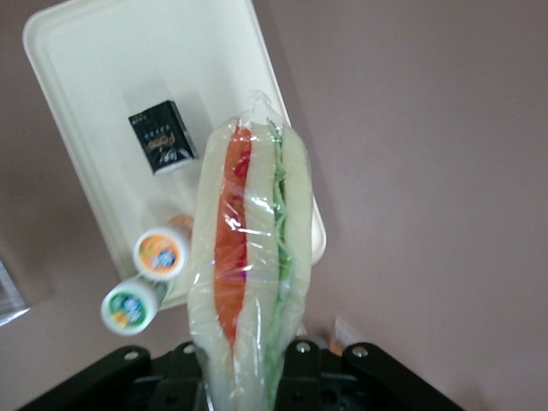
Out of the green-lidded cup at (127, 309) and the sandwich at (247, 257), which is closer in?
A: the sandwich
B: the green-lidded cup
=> A
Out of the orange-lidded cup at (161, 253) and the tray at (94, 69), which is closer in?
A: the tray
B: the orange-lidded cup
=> B
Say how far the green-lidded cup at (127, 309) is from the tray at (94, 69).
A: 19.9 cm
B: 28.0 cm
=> B
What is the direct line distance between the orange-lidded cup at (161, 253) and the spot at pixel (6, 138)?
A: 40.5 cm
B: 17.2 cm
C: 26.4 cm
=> C
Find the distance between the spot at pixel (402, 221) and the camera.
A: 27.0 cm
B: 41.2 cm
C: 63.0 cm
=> B
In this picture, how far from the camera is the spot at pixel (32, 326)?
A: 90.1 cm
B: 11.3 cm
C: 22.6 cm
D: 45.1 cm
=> D
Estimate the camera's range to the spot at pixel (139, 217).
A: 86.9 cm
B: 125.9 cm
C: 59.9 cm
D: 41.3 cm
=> D
